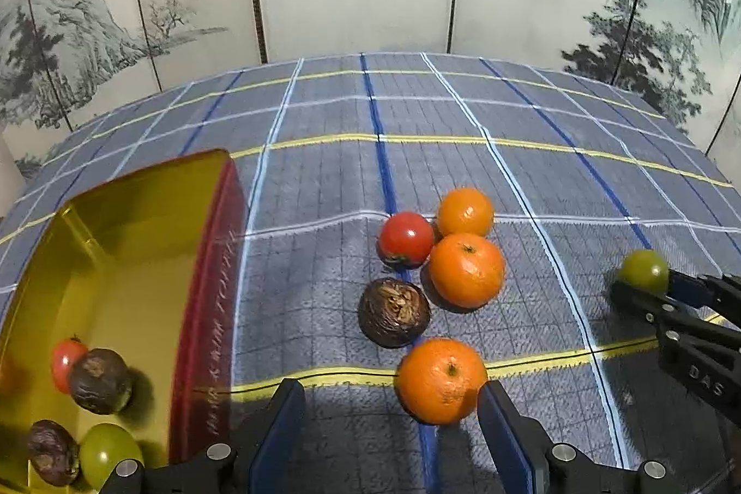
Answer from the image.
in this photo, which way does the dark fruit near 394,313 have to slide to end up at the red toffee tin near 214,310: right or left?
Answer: left
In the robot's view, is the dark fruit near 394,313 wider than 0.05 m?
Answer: nope
